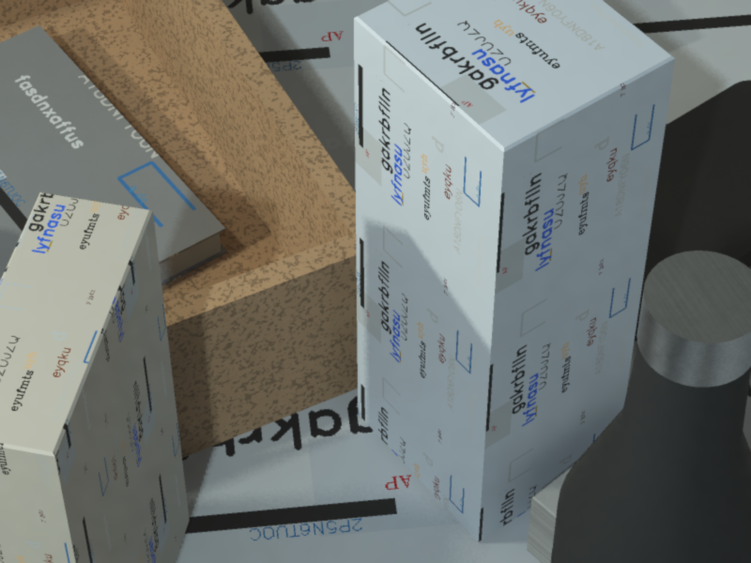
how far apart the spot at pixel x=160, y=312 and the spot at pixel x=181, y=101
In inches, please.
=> 9.7
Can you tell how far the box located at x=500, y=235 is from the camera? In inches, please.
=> 24.3
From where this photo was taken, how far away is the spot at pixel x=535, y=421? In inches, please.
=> 27.8
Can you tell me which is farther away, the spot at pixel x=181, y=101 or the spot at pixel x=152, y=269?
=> spot at pixel x=181, y=101
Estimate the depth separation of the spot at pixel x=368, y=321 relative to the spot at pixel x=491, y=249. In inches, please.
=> 4.0
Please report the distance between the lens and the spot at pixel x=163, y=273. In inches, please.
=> 31.9
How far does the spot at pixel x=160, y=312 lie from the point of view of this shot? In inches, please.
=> 25.7
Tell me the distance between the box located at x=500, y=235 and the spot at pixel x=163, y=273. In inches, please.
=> 9.0
